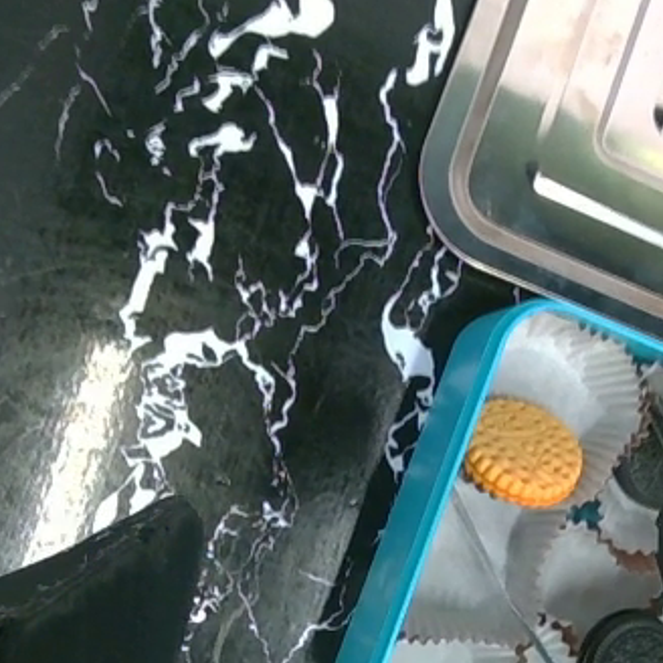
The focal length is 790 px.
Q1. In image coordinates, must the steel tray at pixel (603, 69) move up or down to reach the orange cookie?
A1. down

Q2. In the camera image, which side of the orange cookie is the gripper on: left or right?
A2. left

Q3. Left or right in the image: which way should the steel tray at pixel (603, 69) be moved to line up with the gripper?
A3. left

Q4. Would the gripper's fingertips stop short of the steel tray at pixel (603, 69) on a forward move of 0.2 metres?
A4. Yes.

